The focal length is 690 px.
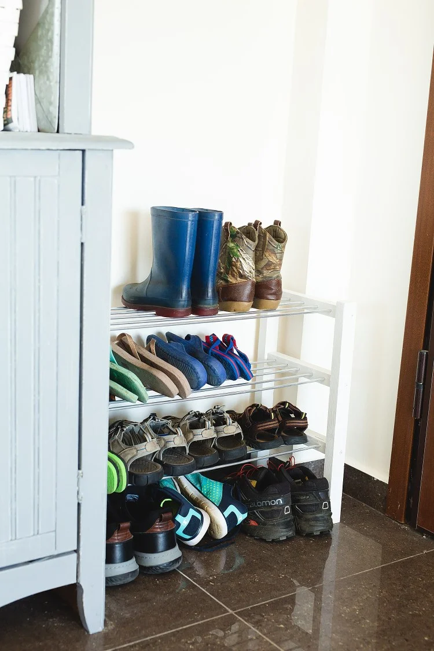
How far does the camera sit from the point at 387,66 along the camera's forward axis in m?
2.38

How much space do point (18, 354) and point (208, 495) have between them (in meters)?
0.92

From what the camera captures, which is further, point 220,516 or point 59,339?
point 220,516

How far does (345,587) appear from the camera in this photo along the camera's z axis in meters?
1.95

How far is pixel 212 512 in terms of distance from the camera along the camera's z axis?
2.12 m

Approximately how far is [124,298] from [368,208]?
96 centimetres

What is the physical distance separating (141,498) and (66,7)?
1.32 m

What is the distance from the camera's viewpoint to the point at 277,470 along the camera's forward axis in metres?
2.32

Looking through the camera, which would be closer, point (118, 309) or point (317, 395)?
point (118, 309)

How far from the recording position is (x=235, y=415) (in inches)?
93.0

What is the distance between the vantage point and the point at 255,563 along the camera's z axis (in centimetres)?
204

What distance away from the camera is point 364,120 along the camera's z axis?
97.3 inches

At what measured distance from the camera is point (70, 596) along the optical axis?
1.77 meters

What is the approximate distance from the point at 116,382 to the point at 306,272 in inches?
34.6

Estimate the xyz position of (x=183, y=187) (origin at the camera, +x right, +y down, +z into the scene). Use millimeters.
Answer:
(-112, -458, 2309)

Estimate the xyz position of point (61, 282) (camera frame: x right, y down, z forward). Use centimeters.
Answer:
(-34, -9, 151)

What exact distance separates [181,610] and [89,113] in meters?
1.24

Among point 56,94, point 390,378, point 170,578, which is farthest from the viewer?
point 390,378

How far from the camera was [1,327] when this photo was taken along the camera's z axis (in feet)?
4.81

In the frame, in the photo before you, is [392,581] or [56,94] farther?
[392,581]

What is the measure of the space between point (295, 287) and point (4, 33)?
1.38 metres

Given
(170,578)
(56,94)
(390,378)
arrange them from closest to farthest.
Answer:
1. (56,94)
2. (170,578)
3. (390,378)

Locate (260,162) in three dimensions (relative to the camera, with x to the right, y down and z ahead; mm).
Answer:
(152, -576, 2453)
